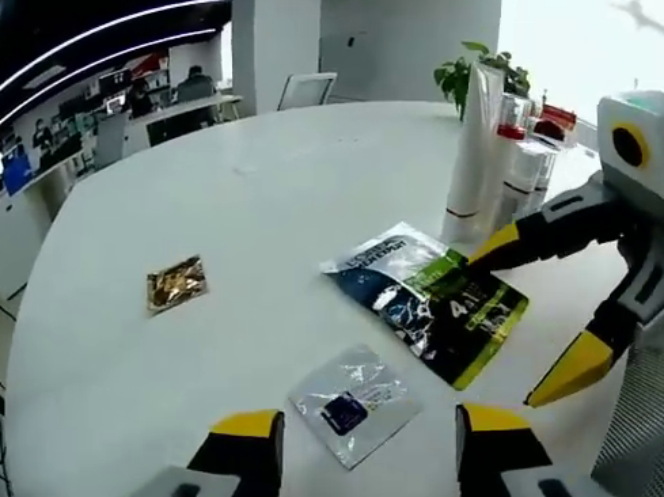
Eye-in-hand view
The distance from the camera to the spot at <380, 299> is 225 mm.
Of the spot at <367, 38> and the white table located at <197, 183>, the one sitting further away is the spot at <367, 38>.
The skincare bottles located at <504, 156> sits 248 mm from the camera.
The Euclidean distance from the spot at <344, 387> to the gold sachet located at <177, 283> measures 191 mm.
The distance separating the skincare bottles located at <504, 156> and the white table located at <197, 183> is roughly 461 mm.
